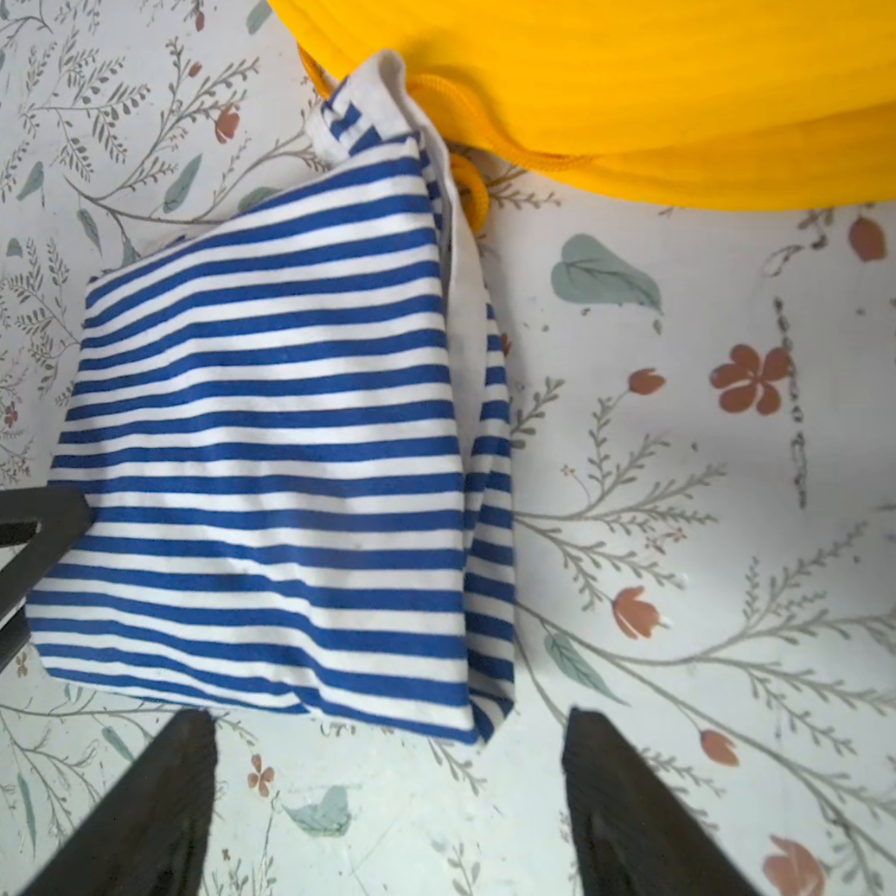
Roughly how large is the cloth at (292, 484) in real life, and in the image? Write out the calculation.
Actual size ≈ 17.9 cm
Endpoints: (262, 707), (347, 81)
Size in the image = √((347 - 262)² + (707 - 81)²) = 632 px
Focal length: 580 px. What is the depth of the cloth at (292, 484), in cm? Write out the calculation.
Distance from the camera = focal length × actual size / size in the image = 580 × 17.9 / 632 = 16.4 cm
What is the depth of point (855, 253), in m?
0.13
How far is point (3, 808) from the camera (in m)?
0.29
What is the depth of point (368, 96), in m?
0.17
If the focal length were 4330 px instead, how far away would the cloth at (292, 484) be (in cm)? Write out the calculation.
Distance from the camera = focal length × actual size / size in the image = 4330 × 17.9 / 632 = 122.6 cm
